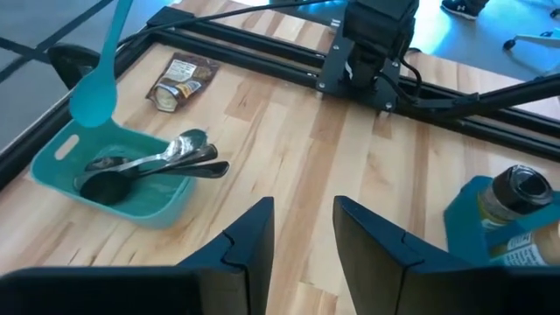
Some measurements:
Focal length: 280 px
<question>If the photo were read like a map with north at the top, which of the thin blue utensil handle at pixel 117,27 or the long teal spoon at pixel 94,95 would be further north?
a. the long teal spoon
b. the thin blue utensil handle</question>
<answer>b.</answer>
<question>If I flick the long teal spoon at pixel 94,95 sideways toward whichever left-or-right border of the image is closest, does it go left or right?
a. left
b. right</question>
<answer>a.</answer>
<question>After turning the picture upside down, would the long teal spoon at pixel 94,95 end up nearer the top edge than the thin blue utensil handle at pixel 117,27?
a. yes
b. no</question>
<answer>a.</answer>
